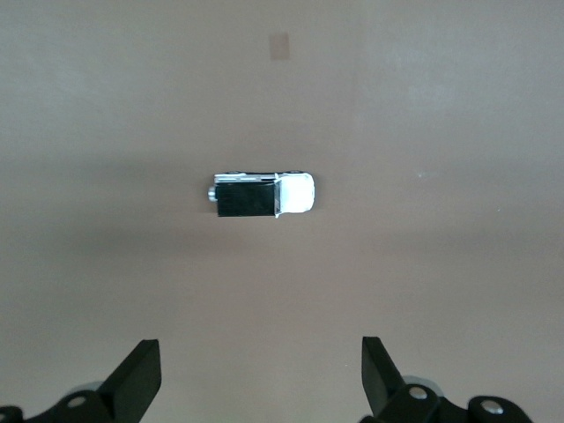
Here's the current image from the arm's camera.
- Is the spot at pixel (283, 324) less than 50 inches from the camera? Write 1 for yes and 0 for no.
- 1
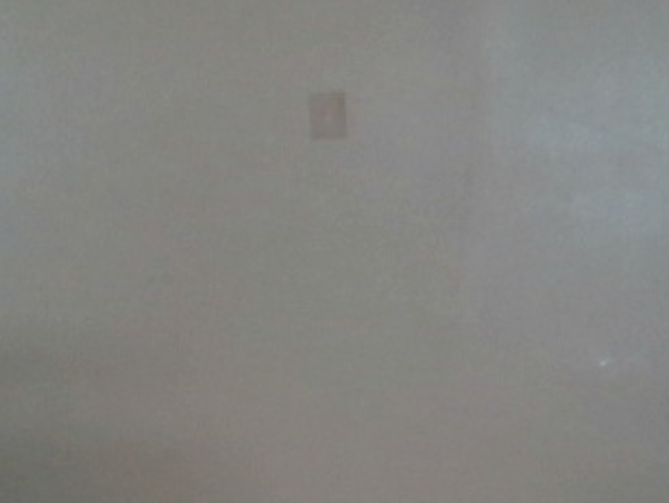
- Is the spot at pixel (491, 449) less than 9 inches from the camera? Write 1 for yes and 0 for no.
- 0
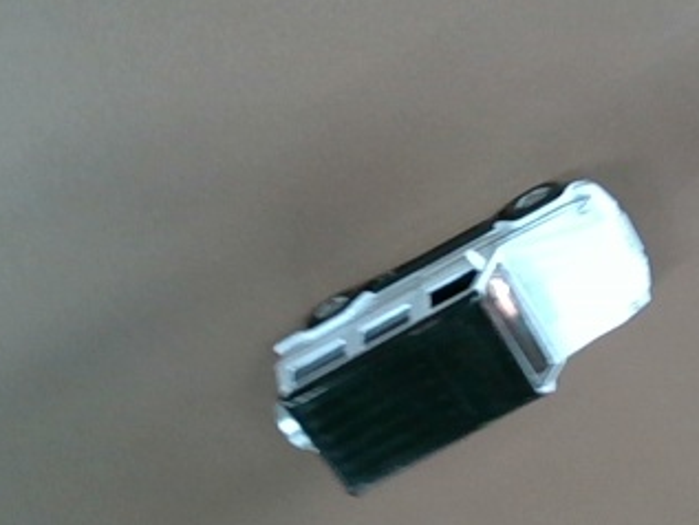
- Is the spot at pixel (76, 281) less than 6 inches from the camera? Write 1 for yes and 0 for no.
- 0
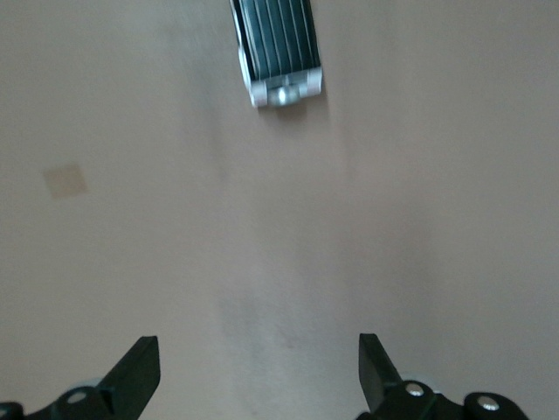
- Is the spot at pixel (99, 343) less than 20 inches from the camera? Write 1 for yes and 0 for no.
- 1
